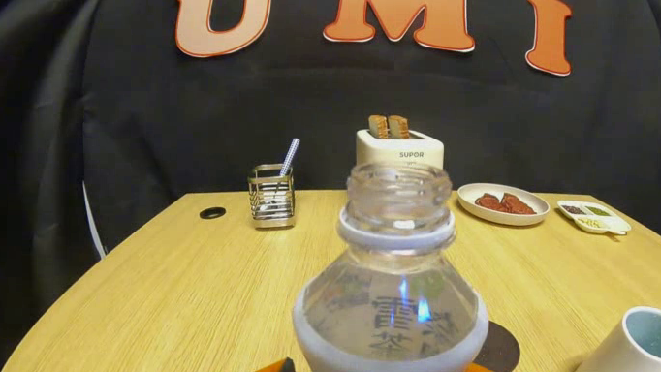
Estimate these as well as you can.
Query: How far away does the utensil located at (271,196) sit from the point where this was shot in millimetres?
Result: 532
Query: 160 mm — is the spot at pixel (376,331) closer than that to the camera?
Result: Yes.
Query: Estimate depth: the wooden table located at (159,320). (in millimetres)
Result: 307
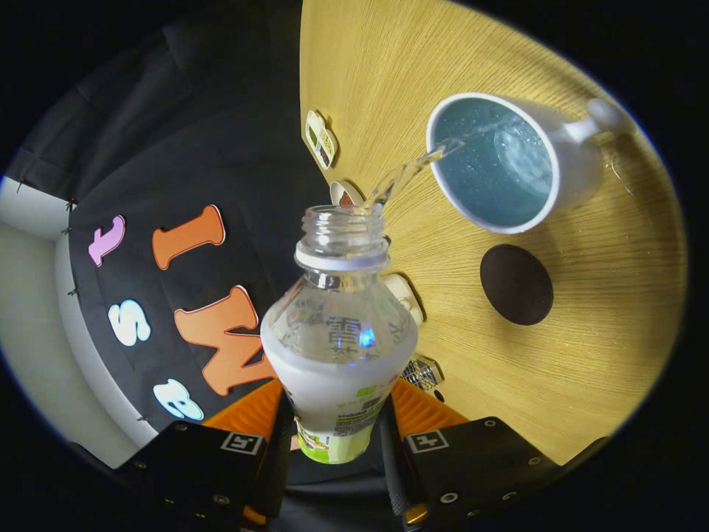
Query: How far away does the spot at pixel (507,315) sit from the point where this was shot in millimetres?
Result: 293
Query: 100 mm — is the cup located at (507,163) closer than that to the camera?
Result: No.
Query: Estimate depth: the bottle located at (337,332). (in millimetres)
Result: 78
